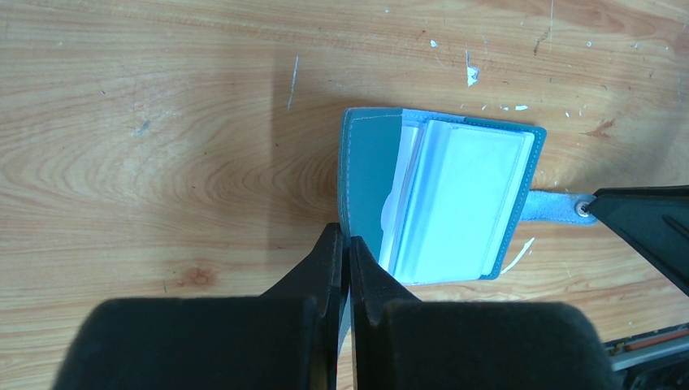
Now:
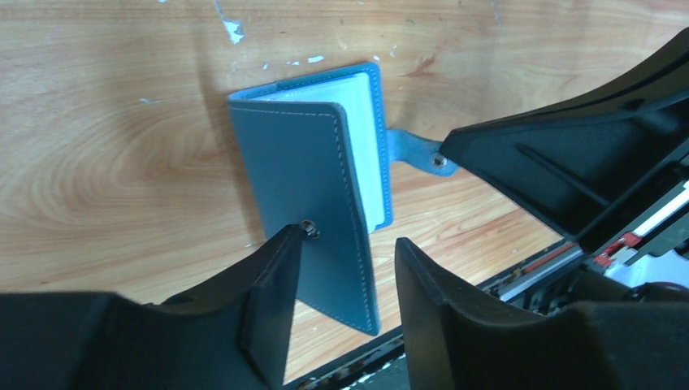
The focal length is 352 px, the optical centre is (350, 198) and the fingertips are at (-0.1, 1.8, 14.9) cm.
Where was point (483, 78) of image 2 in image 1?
[650, 146]
